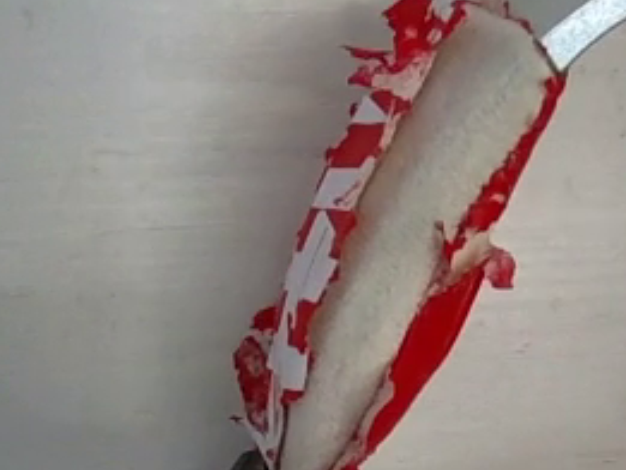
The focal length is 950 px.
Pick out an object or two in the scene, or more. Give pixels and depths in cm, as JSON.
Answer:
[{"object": "headband", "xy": [416, 209], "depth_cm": 10.6}]

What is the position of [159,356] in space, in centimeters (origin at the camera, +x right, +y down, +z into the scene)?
(-2.3, 1.8, 14.0)

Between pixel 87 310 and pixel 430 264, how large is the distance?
2.16 inches

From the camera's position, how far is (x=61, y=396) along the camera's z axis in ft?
0.452

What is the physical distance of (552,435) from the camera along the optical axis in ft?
0.541

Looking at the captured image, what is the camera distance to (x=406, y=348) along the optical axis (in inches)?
4.34

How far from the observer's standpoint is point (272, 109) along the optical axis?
0.137m

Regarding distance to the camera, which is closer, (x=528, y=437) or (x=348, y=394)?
(x=348, y=394)

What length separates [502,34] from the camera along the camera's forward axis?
107 mm

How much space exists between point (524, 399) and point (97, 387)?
0.238 ft

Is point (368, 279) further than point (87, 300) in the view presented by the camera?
No

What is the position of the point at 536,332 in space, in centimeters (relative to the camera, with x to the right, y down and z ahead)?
(3.8, 1.7, 15.8)

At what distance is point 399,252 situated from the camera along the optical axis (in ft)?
0.347

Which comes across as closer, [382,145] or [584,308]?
[382,145]

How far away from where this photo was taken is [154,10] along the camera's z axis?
0.423ft

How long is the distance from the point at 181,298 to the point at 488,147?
2.16 inches

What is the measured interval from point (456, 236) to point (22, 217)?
0.198 feet

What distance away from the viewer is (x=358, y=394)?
108mm
